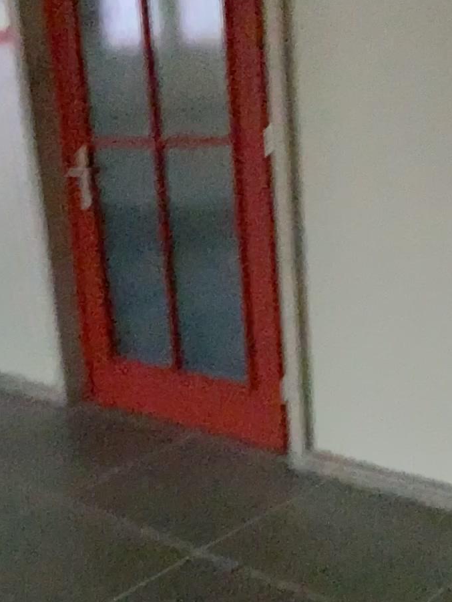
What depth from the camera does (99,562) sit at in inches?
120

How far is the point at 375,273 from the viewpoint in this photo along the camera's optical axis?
10.8 feet

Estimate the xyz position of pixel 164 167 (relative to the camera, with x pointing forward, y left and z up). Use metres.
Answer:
(3.90, 0.22, 0.49)

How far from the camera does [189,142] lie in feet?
12.5

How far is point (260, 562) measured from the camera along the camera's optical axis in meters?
2.99

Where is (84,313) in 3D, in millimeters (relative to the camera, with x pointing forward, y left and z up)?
(4381, 585, -50)

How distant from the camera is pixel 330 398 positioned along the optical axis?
3514mm

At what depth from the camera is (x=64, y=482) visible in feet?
12.0

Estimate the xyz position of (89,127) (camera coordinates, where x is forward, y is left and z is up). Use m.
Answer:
(4.17, 0.53, 0.68)

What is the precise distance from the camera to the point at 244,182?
362 cm

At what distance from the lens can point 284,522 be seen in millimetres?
3233

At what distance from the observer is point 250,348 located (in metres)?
3.77
